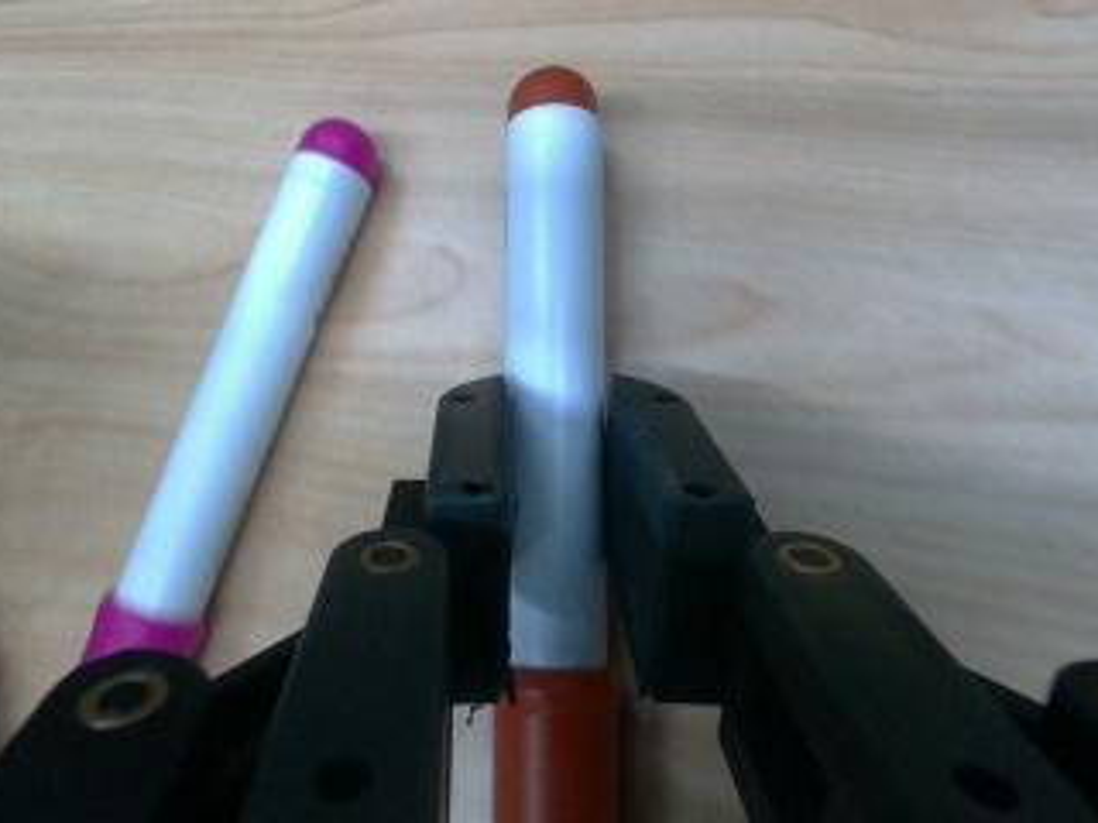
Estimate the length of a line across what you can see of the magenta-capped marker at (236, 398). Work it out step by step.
Actual span ~ 1.5 cm
Edges: (198, 384), (281, 415)
Apparent span = sqrt((281 - 198)**2 + (415 - 384)**2) = 89 px
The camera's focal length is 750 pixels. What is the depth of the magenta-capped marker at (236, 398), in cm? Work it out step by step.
Distance = focal length * actual span / apparent span = 750 * 1.5 / 89 = 12.6 cm
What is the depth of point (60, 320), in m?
0.16
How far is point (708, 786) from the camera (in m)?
0.10
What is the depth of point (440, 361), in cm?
12.9
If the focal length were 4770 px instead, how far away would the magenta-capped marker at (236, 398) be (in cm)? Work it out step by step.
Distance = focal length * actual span / apparent span = 4770 * 1.5 / 89 = 80.4 cm
